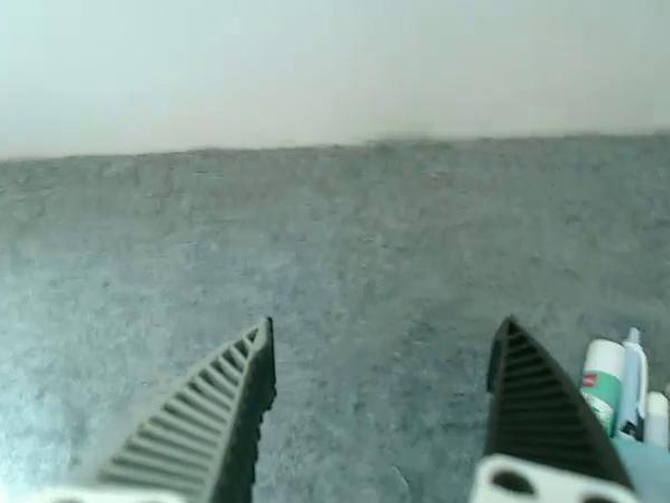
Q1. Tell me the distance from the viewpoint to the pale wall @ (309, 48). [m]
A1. I'd say 0.353 meters.

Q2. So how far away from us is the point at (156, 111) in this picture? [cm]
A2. The point at (156, 111) sits about 39.7 centimeters away.

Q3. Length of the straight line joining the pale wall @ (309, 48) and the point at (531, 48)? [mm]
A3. Best guess: 155 millimeters.

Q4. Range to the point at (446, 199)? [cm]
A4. The camera is 36.7 centimeters from the point at (446, 199).

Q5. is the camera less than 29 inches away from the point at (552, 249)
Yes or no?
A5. yes

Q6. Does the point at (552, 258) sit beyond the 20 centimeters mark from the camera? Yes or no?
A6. yes

